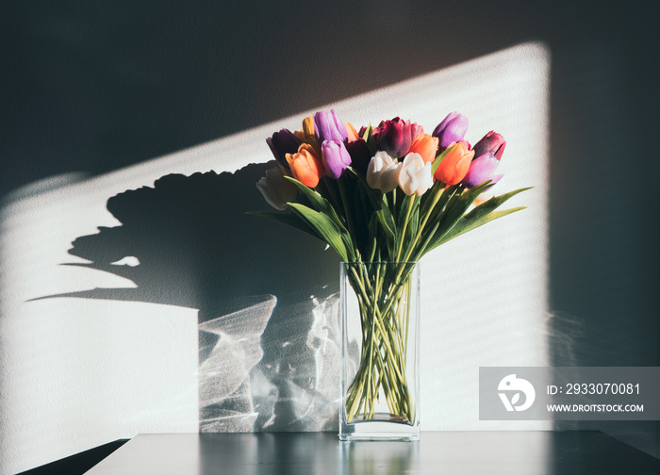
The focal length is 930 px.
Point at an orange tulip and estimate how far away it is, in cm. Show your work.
Pixel: (305, 165)
Edges: (298, 147), (314, 187)
Apparent size = √((314 − 298)² + (187 − 147)²) = 43 px
Actual size ≈ 5.4 cm
Distance from the camera = focal length × actual size ÷ apparent size = 930 × 5.4 ÷ 43 = 116.8 cm
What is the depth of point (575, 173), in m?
1.378
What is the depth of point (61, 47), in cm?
137.3
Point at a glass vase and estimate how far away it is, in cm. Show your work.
Pixel: (379, 351)
Edges: (379, 439), (381, 262)
Apparent size = √((381 − 379)² + (439 − 262)²) = 177 px
Actual size ≈ 23.3 cm
Distance from the camera = focal length × actual size ÷ apparent size = 930 × 23.3 ÷ 177 = 122.4 cm
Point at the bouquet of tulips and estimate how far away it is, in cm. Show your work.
Pixel: (384, 218)
Edges: (367, 418), (384, 122)
Apparent size = √((384 − 367)² + (418 − 122)²) = 296 px
Actual size ≈ 38.9 cm
Distance from the camera = focal length × actual size ÷ apparent size = 930 × 38.9 ÷ 296 = 122.2 cm
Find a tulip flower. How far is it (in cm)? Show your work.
Pixel: (396, 136)
Edges: (376, 142), (422, 128)
Apparent size = √((422 − 376)² + (142 − 128)²) = 48 px
Actual size ≈ 6.1 cm
Distance from the camera = focal length × actual size ÷ apparent size = 930 × 6.1 ÷ 48 = 118.2 cm
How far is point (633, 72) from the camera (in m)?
1.388
